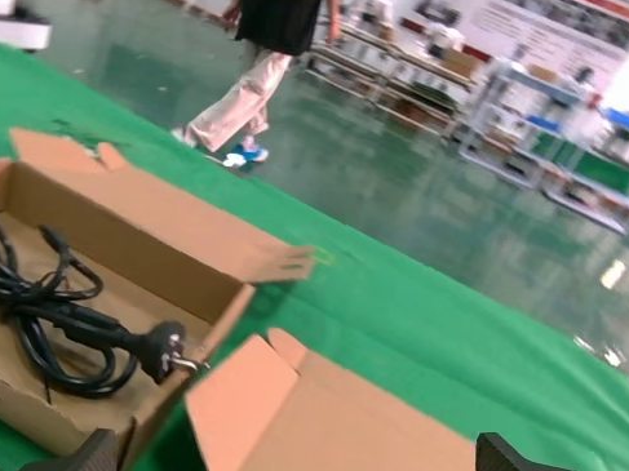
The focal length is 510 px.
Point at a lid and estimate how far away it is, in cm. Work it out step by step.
Location: (213, 236)
Edge pixels: (12, 130), (303, 278)
Size in the image = √((303 - 12)² + (278 - 130)²) = 326 px
Physical size ≈ 31.1 cm
Depth = focal length × physical size / size in the image = 510 × 31.1 / 326 = 48.7 cm
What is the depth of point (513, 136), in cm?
576.3
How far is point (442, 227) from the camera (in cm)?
382.4
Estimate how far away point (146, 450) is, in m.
0.30
